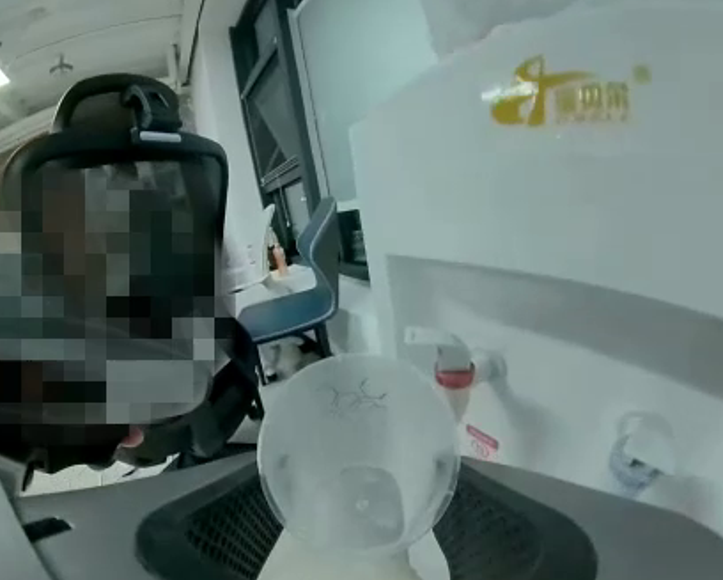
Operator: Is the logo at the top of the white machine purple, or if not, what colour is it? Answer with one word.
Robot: Gold
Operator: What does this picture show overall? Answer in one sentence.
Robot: A translucent round cup is in front of a white water dispenser with two taps, with chairs and a window in the room behind it.
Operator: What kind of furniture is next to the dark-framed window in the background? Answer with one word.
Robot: Chair
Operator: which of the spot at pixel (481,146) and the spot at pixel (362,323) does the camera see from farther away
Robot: spot at pixel (362,323)
